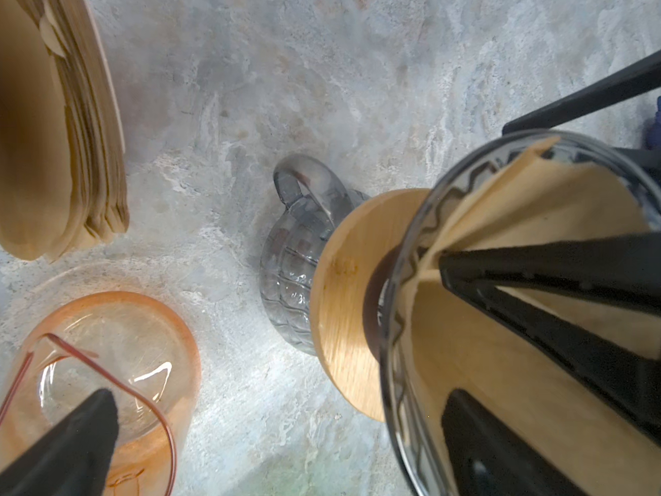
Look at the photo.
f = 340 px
As seen by the hand camera, should the hand move up or down to line up on the brown paper coffee filter @ (600, 443)? -> Down
Which way is the brown paper coffee filter @ (600, 443) from the gripper, left or right? -> Right
Please report the distance between the lens and the brown paper coffee filter @ (600, 443). -> 10.9 cm
